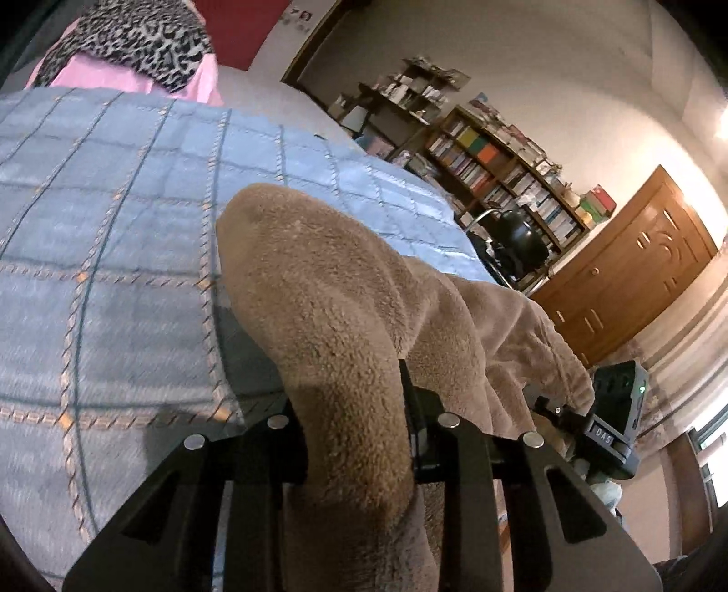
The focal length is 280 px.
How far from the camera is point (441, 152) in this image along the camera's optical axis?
2327mm

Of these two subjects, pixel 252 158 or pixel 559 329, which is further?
pixel 559 329

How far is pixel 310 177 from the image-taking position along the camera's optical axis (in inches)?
19.28

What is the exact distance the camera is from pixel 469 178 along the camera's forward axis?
217.2cm

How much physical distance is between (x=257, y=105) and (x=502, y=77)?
92.86 inches

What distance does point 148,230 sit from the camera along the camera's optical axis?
0.720ft

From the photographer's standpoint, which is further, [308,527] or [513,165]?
[513,165]

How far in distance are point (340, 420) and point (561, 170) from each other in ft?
8.028

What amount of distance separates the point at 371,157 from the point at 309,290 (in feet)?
2.337

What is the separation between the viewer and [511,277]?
1.496 m

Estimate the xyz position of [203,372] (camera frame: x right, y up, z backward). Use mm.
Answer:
(-119, -55, -181)

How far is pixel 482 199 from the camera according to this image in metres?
2.087

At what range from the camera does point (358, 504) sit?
61 millimetres

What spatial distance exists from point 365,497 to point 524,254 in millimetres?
1858

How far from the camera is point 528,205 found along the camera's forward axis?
5.795ft

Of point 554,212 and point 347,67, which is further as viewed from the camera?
point 347,67

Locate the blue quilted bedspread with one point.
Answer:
(114, 205)

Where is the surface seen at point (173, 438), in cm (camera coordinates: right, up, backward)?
(-12.5, -9.2, -13.6)

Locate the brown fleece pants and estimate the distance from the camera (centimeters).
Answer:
[328,283], 10.9 centimeters
